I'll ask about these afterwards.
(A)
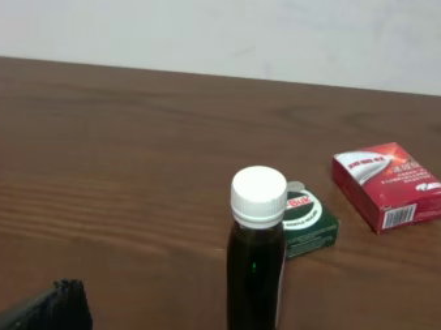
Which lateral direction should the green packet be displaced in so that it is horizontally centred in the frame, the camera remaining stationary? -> left
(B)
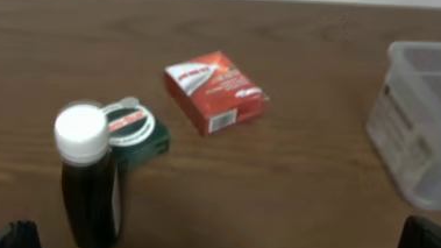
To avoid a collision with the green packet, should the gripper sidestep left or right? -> right
